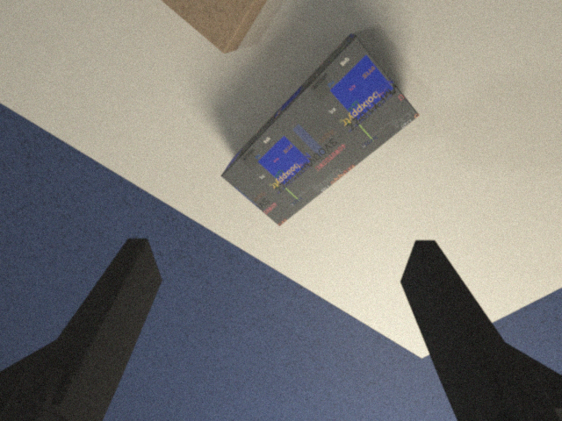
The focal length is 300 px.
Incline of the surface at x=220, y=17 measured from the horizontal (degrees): 0°
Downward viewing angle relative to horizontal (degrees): 57°
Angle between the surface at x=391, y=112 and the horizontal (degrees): 0°
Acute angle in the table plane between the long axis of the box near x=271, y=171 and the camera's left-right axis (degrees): 46°
